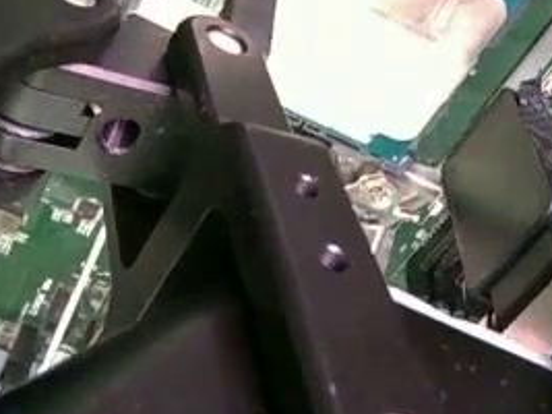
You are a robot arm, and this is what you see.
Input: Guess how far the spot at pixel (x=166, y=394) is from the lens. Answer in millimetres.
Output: 67 millimetres
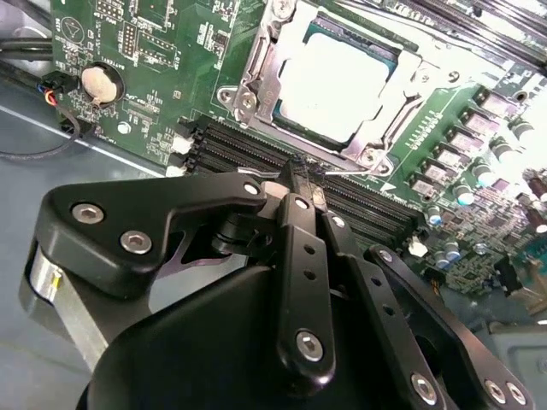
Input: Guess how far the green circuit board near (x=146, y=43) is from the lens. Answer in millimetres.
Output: 169 millimetres
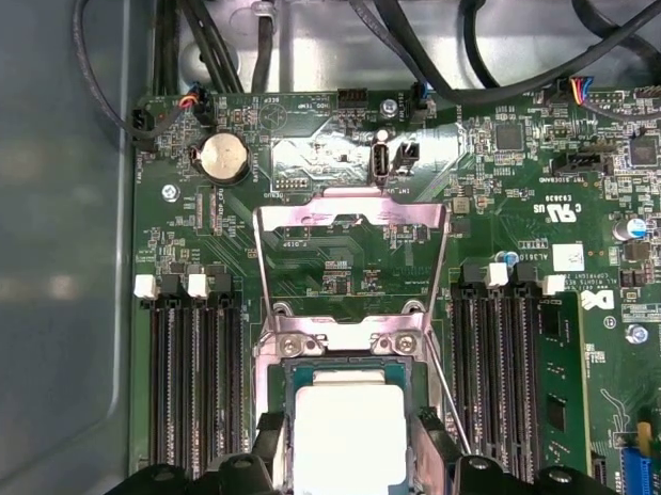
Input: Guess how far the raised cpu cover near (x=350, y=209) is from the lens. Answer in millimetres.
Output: 181 millimetres
